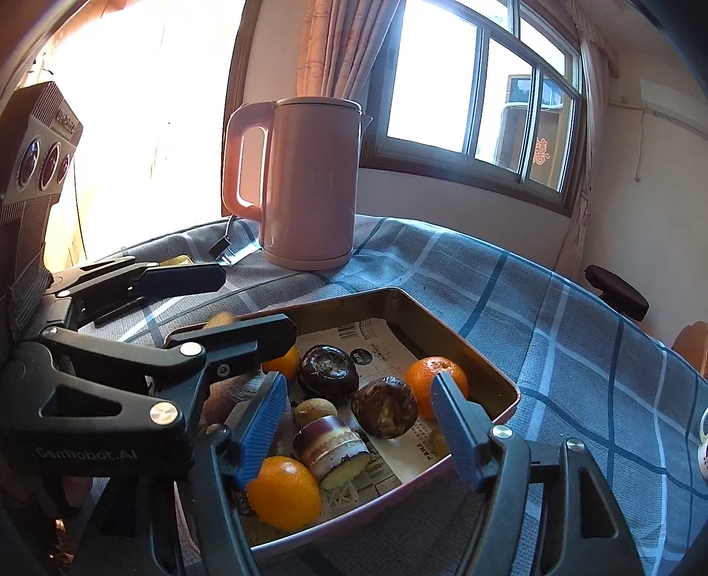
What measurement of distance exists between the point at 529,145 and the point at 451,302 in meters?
1.70

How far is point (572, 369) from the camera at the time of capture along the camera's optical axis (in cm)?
23.3

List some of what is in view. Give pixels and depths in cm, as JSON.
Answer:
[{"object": "dark round fruit", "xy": [385, 407], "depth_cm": 15.5}, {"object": "pink kettle", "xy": [309, 186], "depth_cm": 31.5}, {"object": "metal tray", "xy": [465, 343], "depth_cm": 18.6}]

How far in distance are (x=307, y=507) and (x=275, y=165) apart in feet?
1.15

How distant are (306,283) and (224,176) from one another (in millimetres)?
188

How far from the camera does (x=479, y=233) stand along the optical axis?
1.42 meters

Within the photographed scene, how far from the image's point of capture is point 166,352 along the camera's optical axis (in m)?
0.07

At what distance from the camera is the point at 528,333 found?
0.891 feet

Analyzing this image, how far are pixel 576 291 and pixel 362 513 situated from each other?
37.6 cm

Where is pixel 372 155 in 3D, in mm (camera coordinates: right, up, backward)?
(63, 617, -1003)

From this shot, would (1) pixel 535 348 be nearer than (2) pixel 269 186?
Yes

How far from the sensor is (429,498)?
129 mm

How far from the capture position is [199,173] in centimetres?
82.4

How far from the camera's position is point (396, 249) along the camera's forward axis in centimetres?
39.8

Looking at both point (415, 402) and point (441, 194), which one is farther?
point (441, 194)

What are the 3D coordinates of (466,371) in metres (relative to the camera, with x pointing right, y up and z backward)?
(0.082, -0.050, -0.188)

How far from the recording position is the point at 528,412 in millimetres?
183

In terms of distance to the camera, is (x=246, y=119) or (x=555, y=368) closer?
(x=555, y=368)
